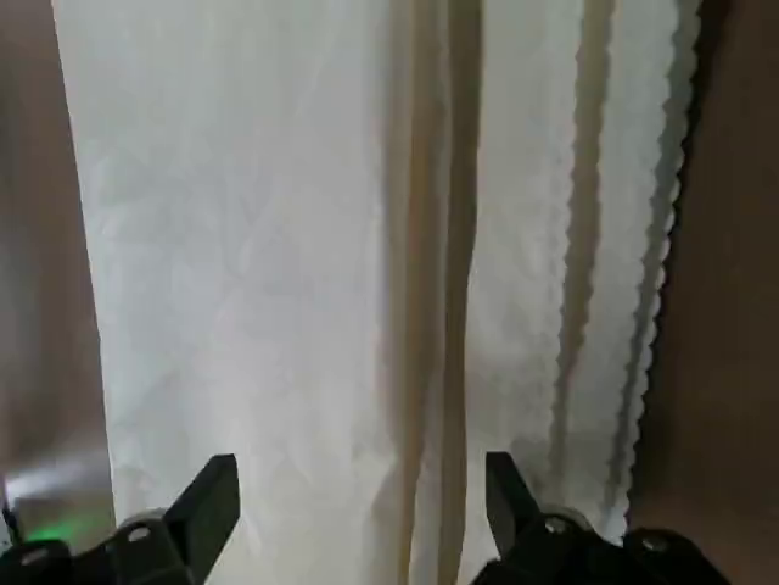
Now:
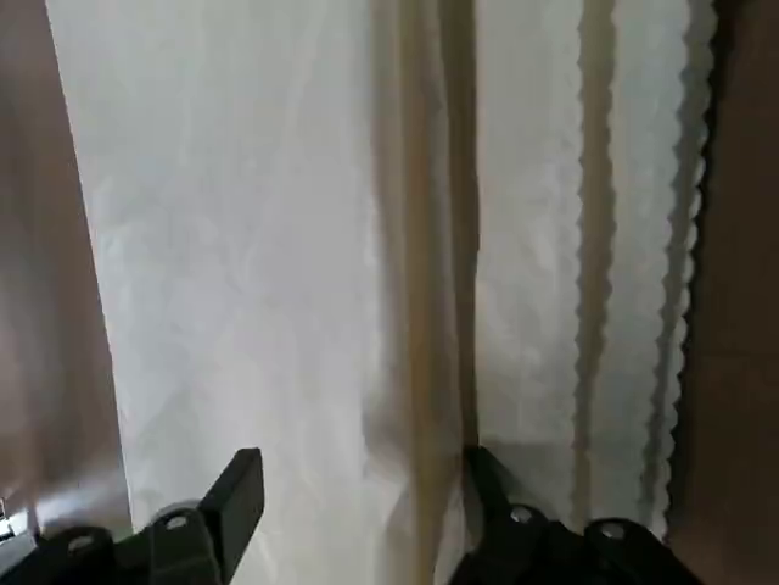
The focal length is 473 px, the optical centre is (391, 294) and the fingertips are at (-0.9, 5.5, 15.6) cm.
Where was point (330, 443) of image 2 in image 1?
[322, 429]
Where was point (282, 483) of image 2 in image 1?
[271, 468]
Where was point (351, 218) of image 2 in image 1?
[354, 214]
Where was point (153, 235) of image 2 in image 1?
[151, 219]
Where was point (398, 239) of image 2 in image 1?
[399, 236]
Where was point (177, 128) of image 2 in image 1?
[180, 117]
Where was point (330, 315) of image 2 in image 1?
[328, 305]
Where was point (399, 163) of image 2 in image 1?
[404, 165]
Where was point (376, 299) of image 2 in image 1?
[376, 295]
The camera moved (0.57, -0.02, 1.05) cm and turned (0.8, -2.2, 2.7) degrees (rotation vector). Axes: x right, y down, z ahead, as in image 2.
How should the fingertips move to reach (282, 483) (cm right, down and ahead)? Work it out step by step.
In image 1: (271, 468)
Lens distortion: small
Corrected for the turn = (271, 468) rotated by (-0.8, 2.2, -2.7) degrees = (298, 479)
Disparity in x = 298 - 282 = 16 px
Pixels from centre = 298 - 391 = -93 px
Depth = (focal length * move right - pixels from centre * move ahead) / disparity = (473 * 0.57 - (-93) * 1.05) / 16 = (269.61 - (-97.65)) / 16 = 367.26 / 16 = 23.0 cm
Right of the camera = (x - centre x) * depth / focal length = (282 - 391) * 23.0 / 473 = -5.3 cm
Down from the camera = (y - centre y) * depth / focal length = (483 - 294) * 23.0 / 473 = 9.2 cm
Offset = (right, down, depth) - fingertips = (-5.3, 9.2, 23.0) - (-0.9, 5.5, 15.6) = (-4.4, 3.7, 7.4) cm
Is that point where the fingertips would close? no
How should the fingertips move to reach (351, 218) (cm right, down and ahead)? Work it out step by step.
In image 1: (354, 214)
Lens distortion: small
Corrected for the turn = (354, 214) rotated by (-0.8, 2.2, -2.7) degrees = (369, 222)
Disparity in x = 369 - 351 = 18 px
Pixels from centre = 369 - 391 = -22 px
Depth = (focal length * move right - pixels from centre * move ahead) / disparity = (473 * 0.57 - (-22) * 1.05) / 18 = (269.61 - (-23.1)) / 18 = 292.71 / 18 = 16.3 cm
Right of the camera = (x - centre x) * depth / focal length = (351 - 391) * 16.3 / 473 = -1.4 cm
Down from the camera = (y - centre y) * depth / focal length = (218 - 294) * 16.3 / 473 = -2.6 cm
Offset = (right, down, depth) - fingertips = (-1.4, -2.6, 16.3) - (-0.9, 5.5, 15.6) = (-0.5, -8.1, 0.7) cm
Is that point where the fingertips would close? no
